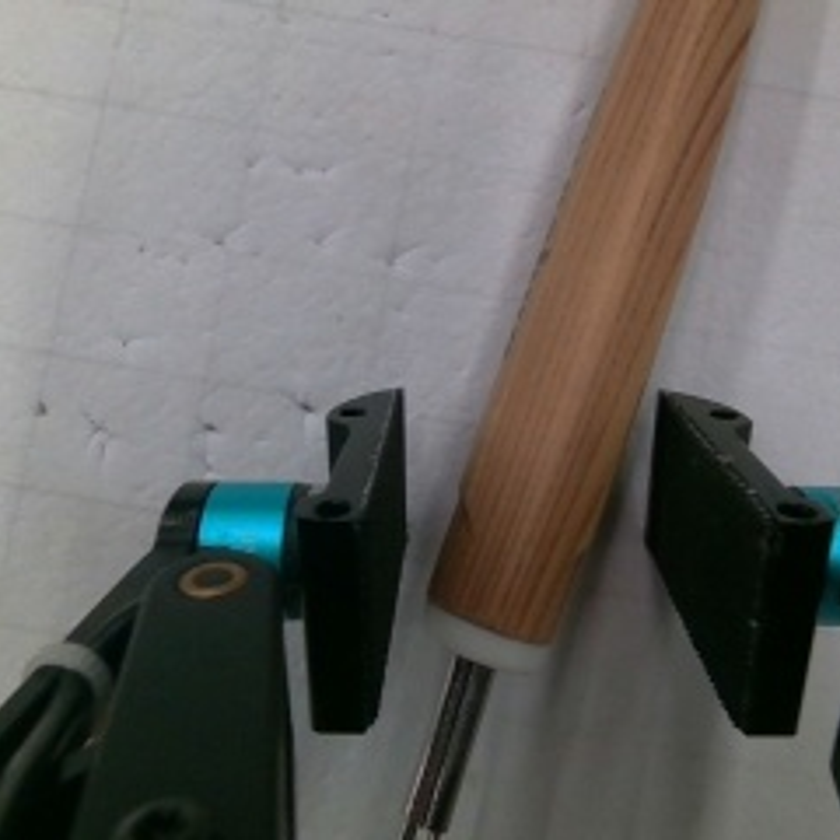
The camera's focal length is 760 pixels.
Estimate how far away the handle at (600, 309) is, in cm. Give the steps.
Physical size ≈ 1.7 cm
Edges: (534, 286), (660, 330)
Apparent size = √((660 - 534)² + (330 - 286)²) = 133 px
Depth = focal length × physical size / apparent size = 760 × 1.7 / 133 = 9.7 cm
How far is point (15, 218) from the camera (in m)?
0.111
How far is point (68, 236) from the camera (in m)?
0.111
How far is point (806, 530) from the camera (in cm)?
6.8
